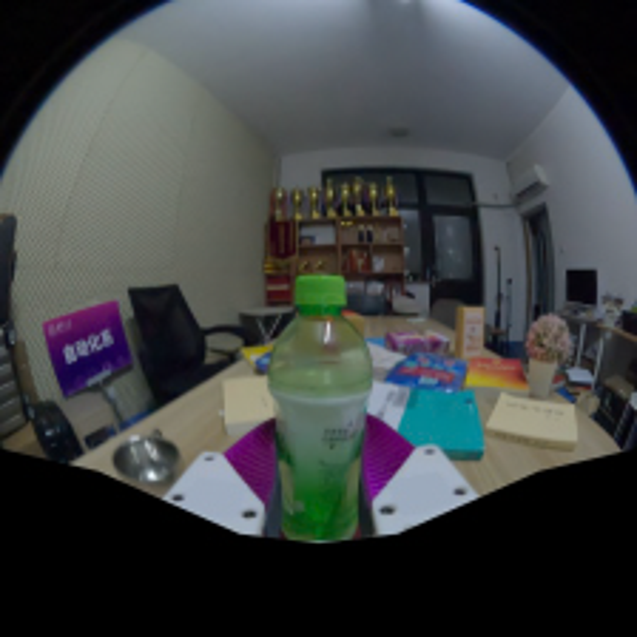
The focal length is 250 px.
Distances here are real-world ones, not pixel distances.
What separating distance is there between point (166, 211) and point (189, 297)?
743 millimetres

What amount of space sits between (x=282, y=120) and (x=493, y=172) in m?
3.25

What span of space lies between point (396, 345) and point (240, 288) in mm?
2302

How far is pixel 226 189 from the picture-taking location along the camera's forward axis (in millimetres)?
2186

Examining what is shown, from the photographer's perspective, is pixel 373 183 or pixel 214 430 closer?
pixel 214 430

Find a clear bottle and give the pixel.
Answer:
[322, 427]

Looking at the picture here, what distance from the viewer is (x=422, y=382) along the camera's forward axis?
0.46 m

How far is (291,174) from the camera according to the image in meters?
3.30

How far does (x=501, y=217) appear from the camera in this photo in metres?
2.79

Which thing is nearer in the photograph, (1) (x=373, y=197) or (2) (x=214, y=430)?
(2) (x=214, y=430)

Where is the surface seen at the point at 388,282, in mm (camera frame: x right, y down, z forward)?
(888, -446, 3142)

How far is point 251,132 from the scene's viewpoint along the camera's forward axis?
2422mm

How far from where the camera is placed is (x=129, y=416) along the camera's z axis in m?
1.17

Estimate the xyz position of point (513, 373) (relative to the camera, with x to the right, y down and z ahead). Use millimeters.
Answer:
(440, 129, 423)

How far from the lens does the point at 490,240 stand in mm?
2892

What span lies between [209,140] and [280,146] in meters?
1.55

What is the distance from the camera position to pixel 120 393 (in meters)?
1.13

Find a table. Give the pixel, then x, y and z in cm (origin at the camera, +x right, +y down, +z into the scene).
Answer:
[200, 427], at (-18.8, 17.4, 32.9)

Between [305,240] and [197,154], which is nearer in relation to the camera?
[197,154]
